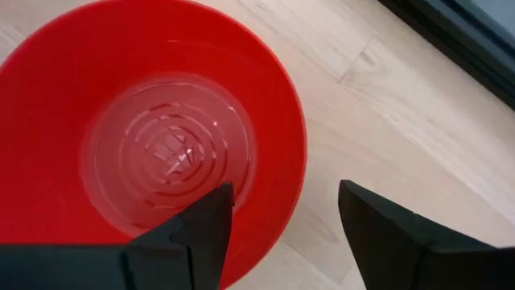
Measured from the fingertips in the gripper frame, the plain red mini bowl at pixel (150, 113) lies 7.0 centimeters to the left, 2.2 centimeters up and 4.4 centimeters forward.
